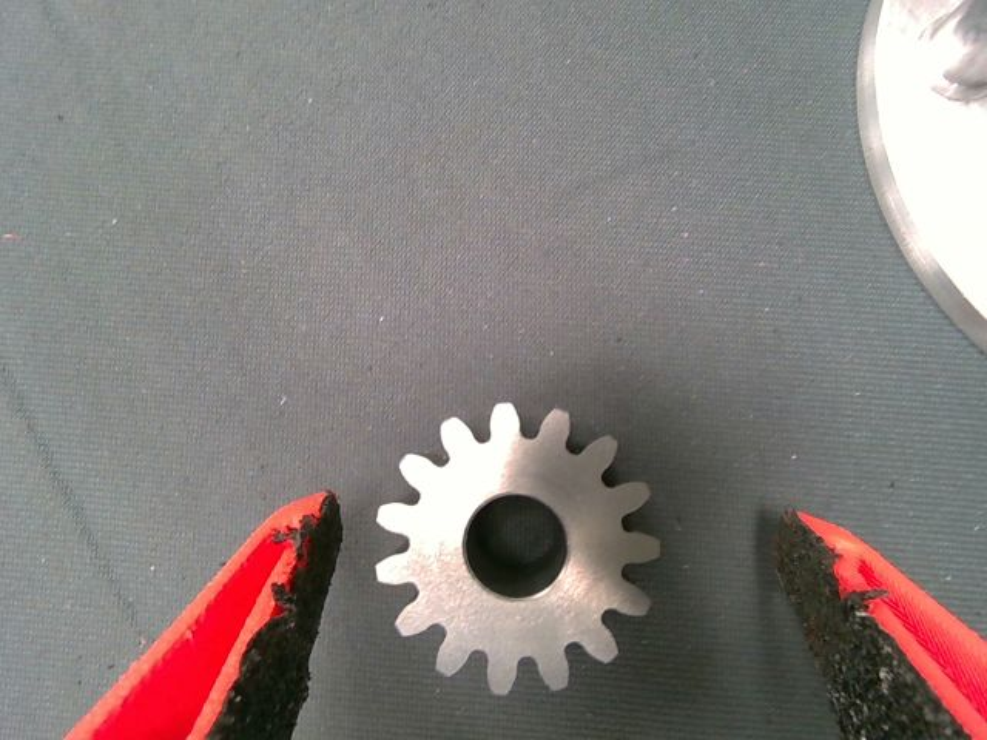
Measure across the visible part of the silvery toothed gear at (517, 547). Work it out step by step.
True size: about 3.6 cm
Opposite edges: (513, 681), (521, 431)
Size in the image = sqrt((521 - 513)^2 + (681 - 431)^2) = 250 px
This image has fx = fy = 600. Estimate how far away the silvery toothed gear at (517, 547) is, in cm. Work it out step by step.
Depth = focal length * true size / size in the image = 600 * 3.6 / 250 = 8.6 cm
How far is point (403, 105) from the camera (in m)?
0.12
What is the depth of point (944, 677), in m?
0.06
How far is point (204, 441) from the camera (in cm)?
11.5
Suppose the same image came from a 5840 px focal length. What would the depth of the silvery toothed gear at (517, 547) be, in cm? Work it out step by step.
Depth = focal length * true size / size in the image = 5840 * 3.6 / 250 = 84.1 cm
